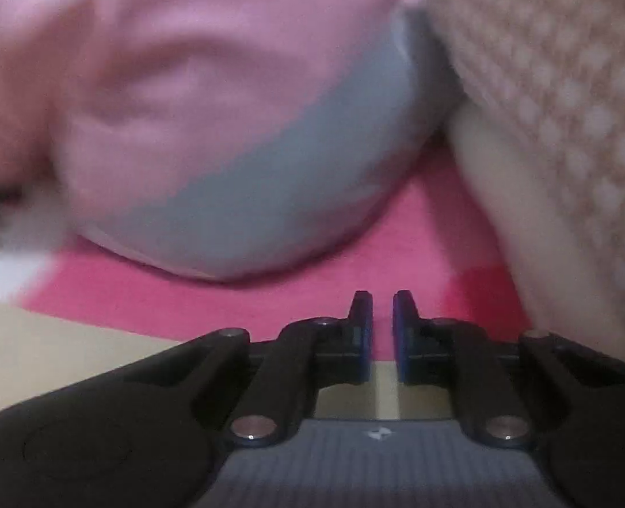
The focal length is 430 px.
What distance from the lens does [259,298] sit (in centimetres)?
18.7

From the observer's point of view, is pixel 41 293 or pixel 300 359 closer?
pixel 300 359

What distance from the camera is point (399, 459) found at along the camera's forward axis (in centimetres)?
5.4

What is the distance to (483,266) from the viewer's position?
196mm

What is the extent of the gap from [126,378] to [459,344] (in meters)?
0.067

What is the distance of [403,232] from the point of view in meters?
0.211

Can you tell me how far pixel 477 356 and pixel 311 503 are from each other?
0.047 m

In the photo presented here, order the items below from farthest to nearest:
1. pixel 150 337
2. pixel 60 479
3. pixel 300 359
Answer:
pixel 150 337
pixel 300 359
pixel 60 479

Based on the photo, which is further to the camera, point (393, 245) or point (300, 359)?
point (393, 245)

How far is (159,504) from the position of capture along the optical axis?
46mm

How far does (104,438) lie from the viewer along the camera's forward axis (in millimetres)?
57

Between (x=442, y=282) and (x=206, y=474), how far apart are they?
0.159 meters

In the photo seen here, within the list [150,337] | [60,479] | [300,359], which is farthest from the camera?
[150,337]

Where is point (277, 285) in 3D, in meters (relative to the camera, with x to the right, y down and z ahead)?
(-0.016, 0.014, 0.191)

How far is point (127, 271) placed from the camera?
0.654 feet

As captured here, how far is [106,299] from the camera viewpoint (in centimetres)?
19.1

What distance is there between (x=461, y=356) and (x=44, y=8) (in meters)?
0.184

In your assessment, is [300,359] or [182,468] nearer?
[182,468]

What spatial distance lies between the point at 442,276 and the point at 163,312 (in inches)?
5.07

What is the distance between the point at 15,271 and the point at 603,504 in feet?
0.848

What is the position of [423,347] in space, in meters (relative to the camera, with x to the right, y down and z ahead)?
(0.025, 0.021, 0.093)

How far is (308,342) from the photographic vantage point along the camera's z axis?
91 millimetres

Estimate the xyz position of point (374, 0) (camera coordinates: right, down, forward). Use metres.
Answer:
(0.024, -0.113, 0.167)
